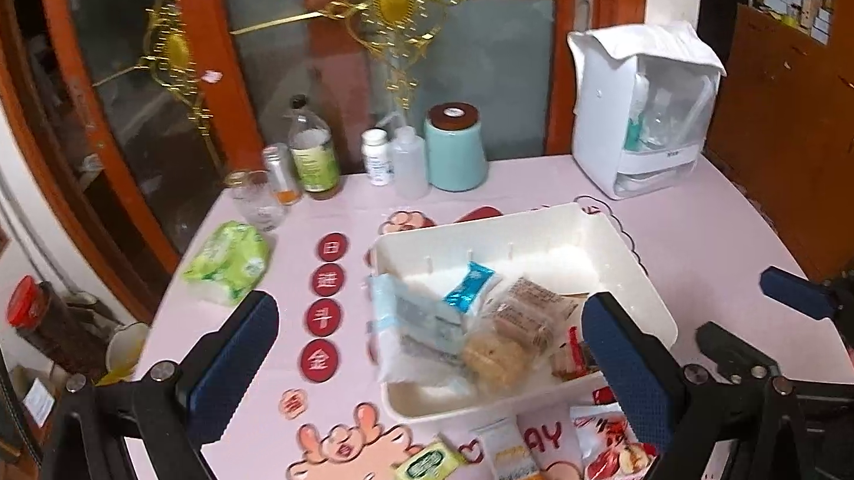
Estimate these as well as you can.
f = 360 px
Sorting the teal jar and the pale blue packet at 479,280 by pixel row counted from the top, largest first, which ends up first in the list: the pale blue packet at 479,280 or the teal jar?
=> the pale blue packet
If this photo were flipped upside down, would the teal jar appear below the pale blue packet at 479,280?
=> yes
